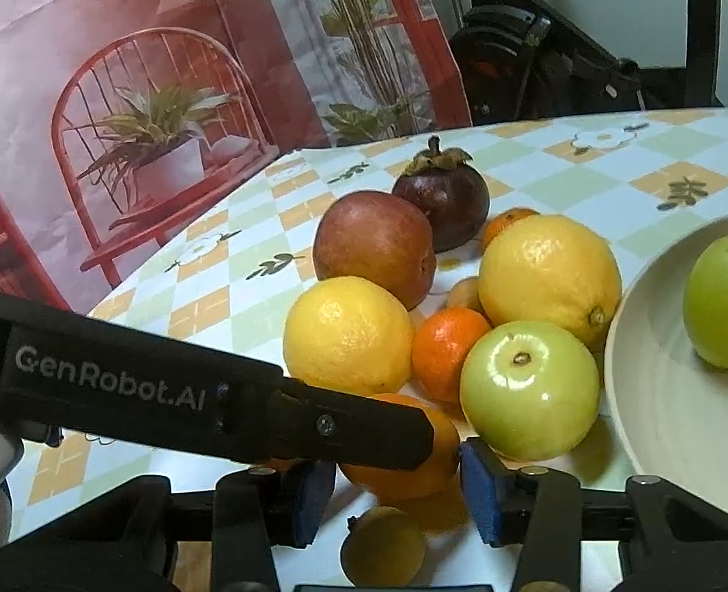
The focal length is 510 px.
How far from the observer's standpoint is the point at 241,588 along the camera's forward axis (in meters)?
0.057

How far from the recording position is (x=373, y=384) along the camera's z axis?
19.1 centimetres

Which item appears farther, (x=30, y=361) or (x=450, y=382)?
(x=450, y=382)

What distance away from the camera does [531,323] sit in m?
0.160

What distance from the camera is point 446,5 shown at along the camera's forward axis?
129.7cm

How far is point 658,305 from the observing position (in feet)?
0.570

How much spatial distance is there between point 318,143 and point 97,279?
1.733 ft

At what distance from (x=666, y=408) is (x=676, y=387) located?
0.036 ft

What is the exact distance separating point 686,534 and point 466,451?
69mm

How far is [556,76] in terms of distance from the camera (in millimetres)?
1029

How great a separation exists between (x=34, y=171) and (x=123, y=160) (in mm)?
176

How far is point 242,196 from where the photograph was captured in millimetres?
601

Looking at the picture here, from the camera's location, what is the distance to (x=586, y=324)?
0.532 feet

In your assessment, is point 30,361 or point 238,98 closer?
point 30,361

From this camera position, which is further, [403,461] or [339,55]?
[339,55]

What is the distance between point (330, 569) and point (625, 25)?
4.478 ft

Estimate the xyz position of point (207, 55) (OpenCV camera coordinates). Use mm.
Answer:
(-304, -463, 871)

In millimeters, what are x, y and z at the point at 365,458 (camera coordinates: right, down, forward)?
(0, 37, 111)

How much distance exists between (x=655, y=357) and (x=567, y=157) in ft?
0.792

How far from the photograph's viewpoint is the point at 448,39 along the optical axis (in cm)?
121.9

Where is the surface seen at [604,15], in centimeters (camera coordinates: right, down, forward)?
(61.3, -74.4, 107.8)

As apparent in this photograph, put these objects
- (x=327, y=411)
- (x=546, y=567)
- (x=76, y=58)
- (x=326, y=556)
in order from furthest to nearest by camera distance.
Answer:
(x=76, y=58) > (x=326, y=556) > (x=327, y=411) > (x=546, y=567)

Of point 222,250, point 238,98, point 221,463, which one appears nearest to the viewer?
point 221,463
